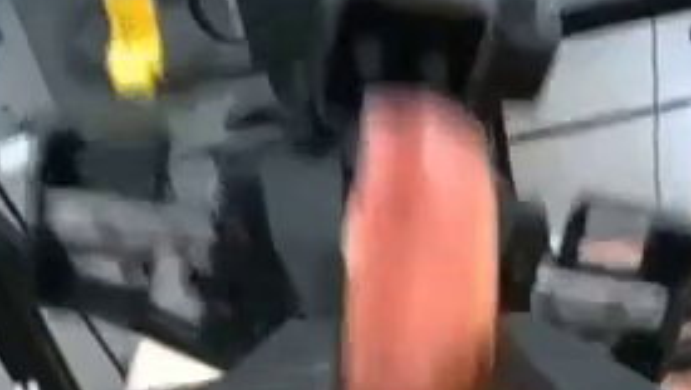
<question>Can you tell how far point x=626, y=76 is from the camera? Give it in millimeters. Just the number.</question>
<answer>2947</answer>
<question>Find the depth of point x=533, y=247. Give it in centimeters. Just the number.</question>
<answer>22</answer>
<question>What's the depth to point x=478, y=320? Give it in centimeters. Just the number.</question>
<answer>11</answer>
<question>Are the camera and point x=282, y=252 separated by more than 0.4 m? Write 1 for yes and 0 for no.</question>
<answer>0</answer>
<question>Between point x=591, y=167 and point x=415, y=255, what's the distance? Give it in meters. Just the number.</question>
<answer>2.51</answer>
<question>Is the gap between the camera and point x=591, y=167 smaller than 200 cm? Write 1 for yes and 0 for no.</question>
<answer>0</answer>
